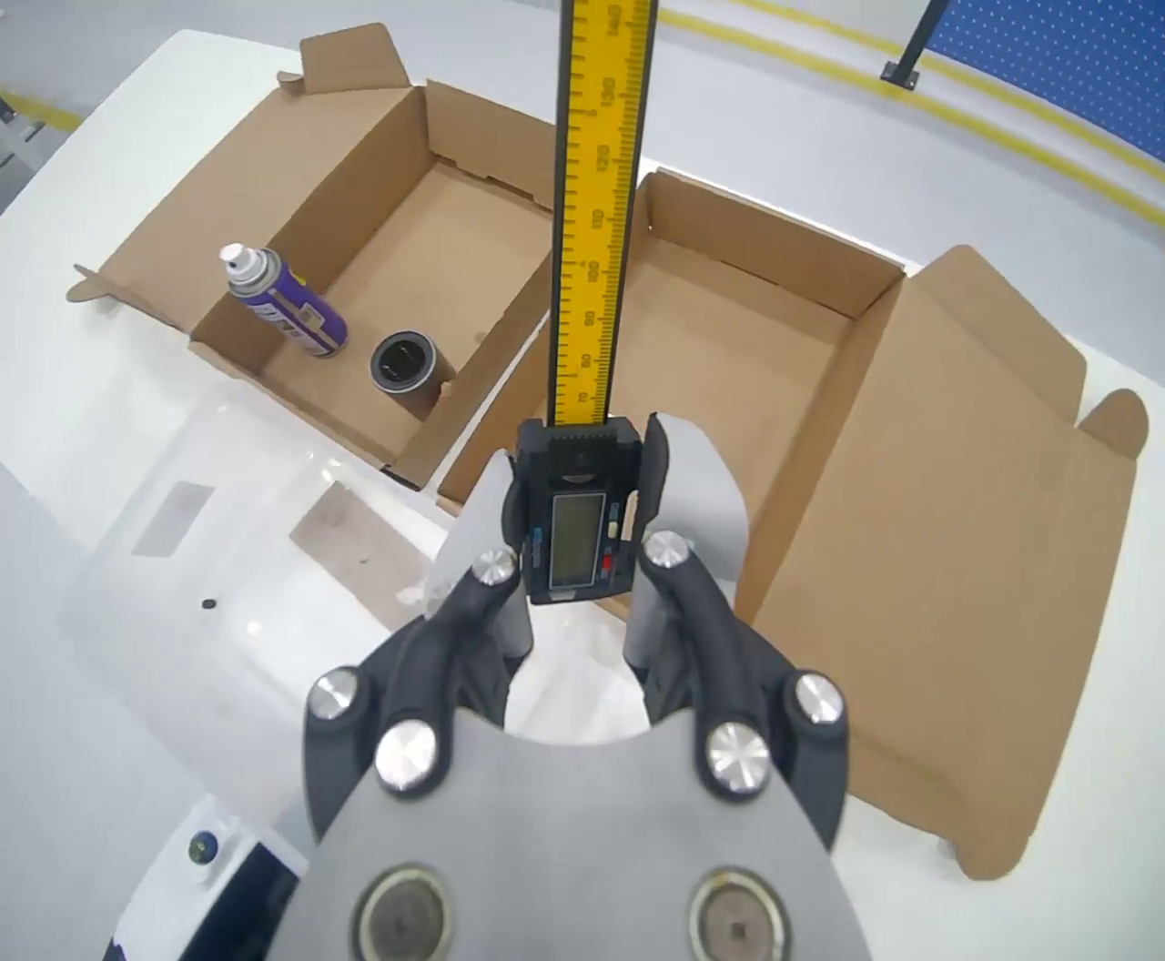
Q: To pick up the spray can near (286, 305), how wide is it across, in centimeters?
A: around 4.4 cm
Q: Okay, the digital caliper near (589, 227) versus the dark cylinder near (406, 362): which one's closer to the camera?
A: the digital caliper
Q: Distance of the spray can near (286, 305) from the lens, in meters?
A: around 0.322 m
